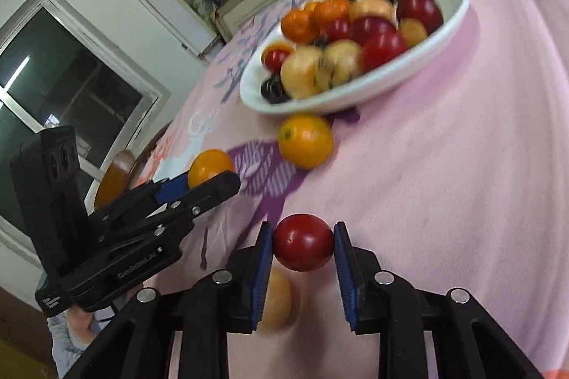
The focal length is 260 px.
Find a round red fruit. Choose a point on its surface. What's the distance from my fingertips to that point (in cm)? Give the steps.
Where the fingertips would meet: pixel (306, 235), depth: about 12.9 cm
Round red fruit: pixel (303, 241), depth: about 11.3 cm
Forward = object depth - fingertip depth = 11.3 - 12.9 = -1.6 cm
Right of the fingertips: about -0.1 cm
Down from the fingertips: about -0.2 cm
Distance = sqrt(forward^2 + right^2 + down^2) = sqrt((-1.6)^2 + (-0.1)^2 + (-0.2)^2) = 1.6 cm
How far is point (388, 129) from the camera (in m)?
0.159
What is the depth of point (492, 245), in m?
0.085
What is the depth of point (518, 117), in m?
0.102
